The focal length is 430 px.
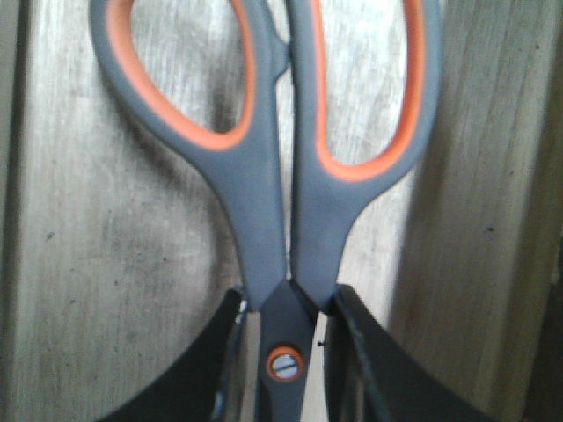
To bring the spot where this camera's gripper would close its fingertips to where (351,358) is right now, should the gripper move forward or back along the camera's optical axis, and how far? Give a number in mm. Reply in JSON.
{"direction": "back", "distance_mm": 30}

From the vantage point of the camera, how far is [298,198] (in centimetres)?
11.0

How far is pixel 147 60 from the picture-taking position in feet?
0.455

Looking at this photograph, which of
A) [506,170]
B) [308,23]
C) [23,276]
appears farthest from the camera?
[506,170]

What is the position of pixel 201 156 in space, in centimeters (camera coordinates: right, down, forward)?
(-2.0, -1.1, 10.2)

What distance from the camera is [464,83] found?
202 mm

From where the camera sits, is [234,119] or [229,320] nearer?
[229,320]

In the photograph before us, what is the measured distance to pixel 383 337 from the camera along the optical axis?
89 mm

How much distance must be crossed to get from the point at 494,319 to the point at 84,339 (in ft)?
0.684

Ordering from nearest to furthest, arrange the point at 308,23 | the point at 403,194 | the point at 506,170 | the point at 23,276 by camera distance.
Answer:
the point at 308,23 → the point at 23,276 → the point at 403,194 → the point at 506,170

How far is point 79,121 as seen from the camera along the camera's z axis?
5.19 inches

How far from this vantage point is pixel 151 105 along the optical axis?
9.7cm

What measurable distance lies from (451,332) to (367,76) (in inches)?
5.48

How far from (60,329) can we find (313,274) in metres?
0.086

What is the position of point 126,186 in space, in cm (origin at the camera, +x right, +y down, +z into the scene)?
(-5.1, -0.5, 14.0)

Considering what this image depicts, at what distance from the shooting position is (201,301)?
15.7cm

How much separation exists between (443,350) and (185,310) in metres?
0.142

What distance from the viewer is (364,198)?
11.1 cm

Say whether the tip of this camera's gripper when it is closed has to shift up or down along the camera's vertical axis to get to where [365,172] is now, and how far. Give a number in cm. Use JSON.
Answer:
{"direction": "up", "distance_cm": 3.9}

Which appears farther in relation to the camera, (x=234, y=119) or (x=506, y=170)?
(x=506, y=170)

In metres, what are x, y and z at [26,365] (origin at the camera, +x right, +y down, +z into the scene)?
(-0.081, 0.051, 0.136)

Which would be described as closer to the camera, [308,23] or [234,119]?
[308,23]

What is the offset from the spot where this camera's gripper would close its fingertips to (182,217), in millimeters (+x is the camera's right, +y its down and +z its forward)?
(-36, -26, 32)

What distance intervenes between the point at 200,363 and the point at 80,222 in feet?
0.255

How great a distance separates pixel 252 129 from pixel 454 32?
0.139 metres

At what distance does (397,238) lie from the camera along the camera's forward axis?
0.195m

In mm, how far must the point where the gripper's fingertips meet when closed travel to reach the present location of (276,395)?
23
